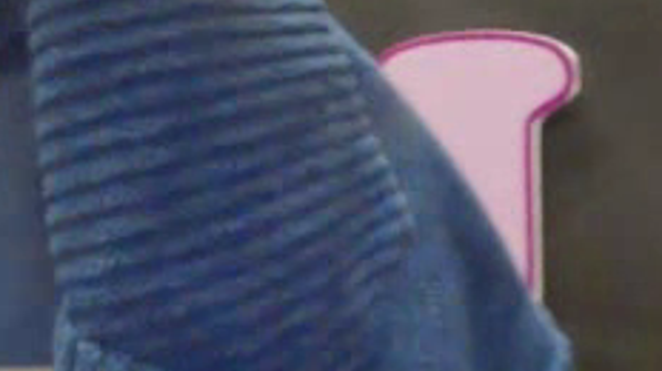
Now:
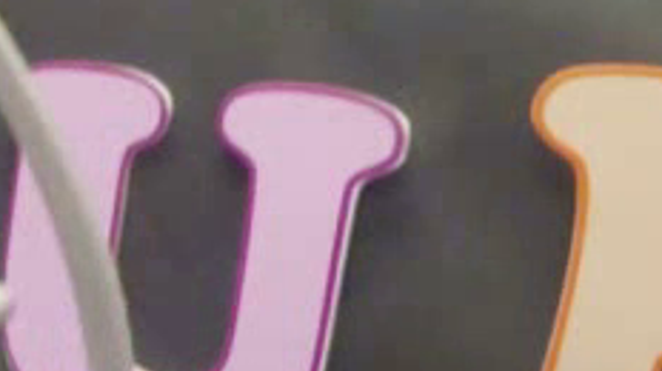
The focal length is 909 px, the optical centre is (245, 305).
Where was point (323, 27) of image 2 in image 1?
out of view
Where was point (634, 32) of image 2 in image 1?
out of view
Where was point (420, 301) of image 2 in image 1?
[632, 225]
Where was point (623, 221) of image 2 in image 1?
out of view
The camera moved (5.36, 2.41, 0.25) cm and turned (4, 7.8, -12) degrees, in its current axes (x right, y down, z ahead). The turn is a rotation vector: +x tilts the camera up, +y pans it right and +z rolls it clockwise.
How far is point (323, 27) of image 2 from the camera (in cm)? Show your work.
Match in image 1: out of view, so can't triangulate
Estimated depth ≈ 52.2 cm
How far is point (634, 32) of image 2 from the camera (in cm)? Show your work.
Match in image 1: out of view, so can't triangulate
Estimated depth ≈ 45.3 cm
